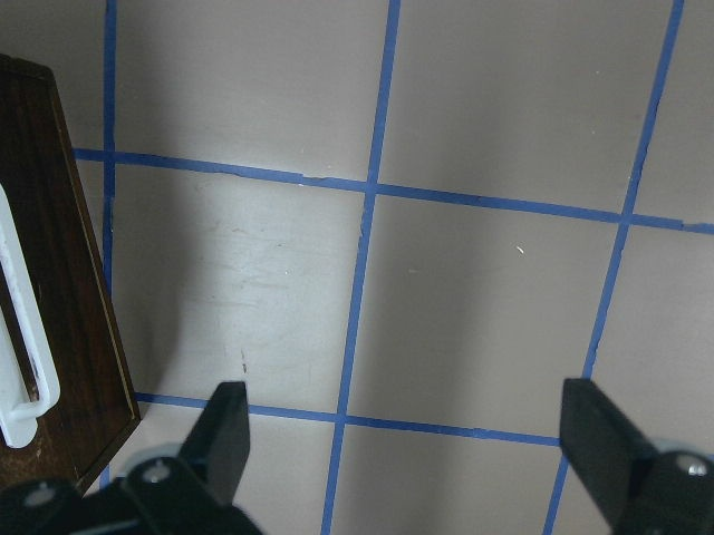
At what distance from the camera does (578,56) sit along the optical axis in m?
0.448

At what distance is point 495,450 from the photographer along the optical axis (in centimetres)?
54.3

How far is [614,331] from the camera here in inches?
20.11

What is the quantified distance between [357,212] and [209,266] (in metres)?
0.150

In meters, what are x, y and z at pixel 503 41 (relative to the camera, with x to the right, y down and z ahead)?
(0.118, -0.192, 0.446)

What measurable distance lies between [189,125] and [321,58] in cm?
13.1

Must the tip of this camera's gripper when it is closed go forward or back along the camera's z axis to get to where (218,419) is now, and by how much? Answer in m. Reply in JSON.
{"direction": "back", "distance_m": 0.037}

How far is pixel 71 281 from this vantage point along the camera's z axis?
43.9 centimetres

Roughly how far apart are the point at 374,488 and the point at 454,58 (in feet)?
1.424

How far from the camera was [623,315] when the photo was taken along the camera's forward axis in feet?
1.663

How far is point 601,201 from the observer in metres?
0.479

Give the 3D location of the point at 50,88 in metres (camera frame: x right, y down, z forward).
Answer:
(-0.268, -0.151, 0.442)

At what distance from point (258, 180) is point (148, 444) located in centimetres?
29.9

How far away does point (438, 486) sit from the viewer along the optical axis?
1.815 ft

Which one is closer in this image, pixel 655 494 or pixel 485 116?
pixel 655 494

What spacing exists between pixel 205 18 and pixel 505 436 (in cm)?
48.7

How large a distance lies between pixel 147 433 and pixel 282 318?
189 mm

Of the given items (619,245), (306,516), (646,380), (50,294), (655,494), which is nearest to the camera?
(655,494)

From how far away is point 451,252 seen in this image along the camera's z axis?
0.491 m

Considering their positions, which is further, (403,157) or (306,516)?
(306,516)

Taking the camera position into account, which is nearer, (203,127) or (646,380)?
(203,127)

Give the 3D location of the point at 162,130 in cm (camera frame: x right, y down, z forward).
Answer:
(-18.1, -12.0, 46.3)

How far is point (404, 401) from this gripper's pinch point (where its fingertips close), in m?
0.384

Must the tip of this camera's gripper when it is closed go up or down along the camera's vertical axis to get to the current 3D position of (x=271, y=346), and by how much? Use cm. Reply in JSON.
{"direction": "down", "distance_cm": 4.1}

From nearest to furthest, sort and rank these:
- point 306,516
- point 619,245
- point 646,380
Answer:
point 619,245
point 646,380
point 306,516

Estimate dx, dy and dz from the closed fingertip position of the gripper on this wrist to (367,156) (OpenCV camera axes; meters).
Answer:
(-0.010, -0.137, 0.310)

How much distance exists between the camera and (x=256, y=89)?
17.92 inches
